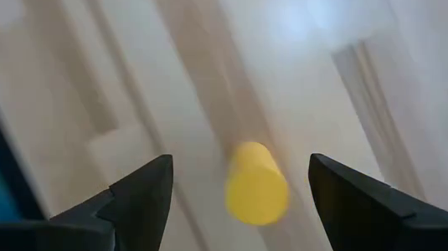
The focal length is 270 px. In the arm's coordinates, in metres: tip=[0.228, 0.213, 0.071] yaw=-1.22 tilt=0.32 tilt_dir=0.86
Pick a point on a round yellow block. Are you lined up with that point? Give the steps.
Round yellow block: pixel (256, 183)
Going straight down, the gripper lands at: (245, 147)
Gap right in the picture: about 0.007 m
Gap up in the picture: about -0.010 m
Picture right, in the arm's axes = (cos(yaw), sin(yaw)) = (cos(-1.22), sin(-1.22)) = (0.344, -0.939)
Picture up, in the arm's axes = (-sin(yaw), cos(yaw)) = (0.939, 0.344)
Move = gap right * picture right + gap up * picture up = 0.007 * (0.344, -0.939) + (-0.010) * (0.939, 0.344) = (-0.007, -0.010) m
Target = tip + move = (0.228, 0.213) + (-0.007, -0.010) = (0.221, 0.203) m
Distance to move = sqrt((-0.007)^2 + (-0.010)^2) = 0.012 m
Lined up (within 0.02 m)? 0.012 < 0.02, so yes
